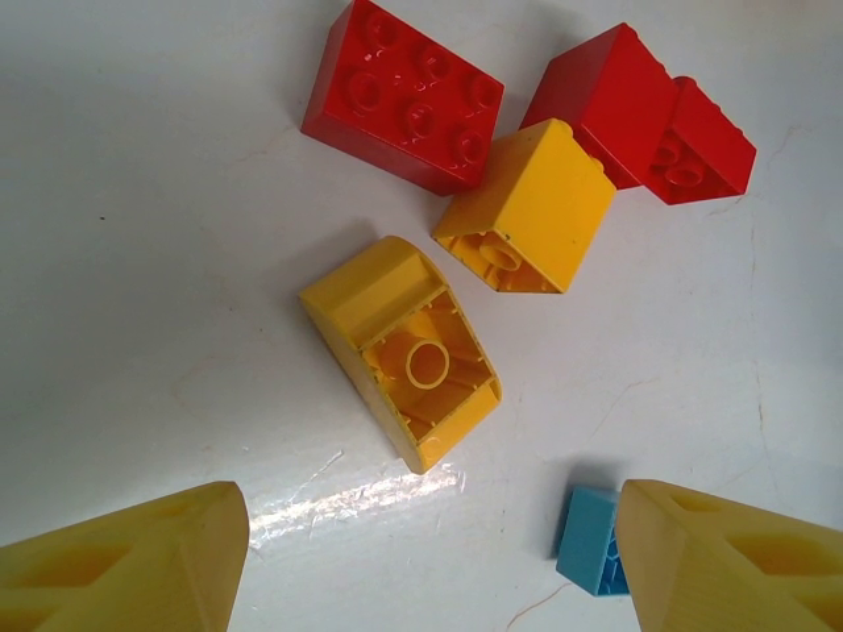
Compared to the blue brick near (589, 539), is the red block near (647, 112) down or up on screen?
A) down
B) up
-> B
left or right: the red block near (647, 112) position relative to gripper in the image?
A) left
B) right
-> B
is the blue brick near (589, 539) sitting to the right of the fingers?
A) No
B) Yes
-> B
